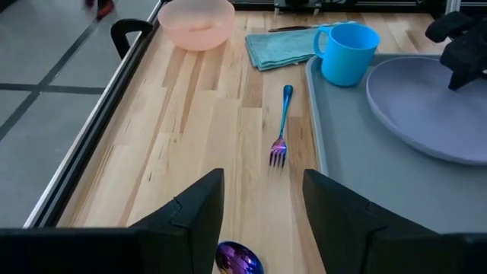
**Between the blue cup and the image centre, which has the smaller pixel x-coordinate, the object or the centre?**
The centre.

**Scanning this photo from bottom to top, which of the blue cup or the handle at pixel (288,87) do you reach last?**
The blue cup.

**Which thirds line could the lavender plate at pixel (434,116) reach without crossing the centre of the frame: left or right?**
Right.

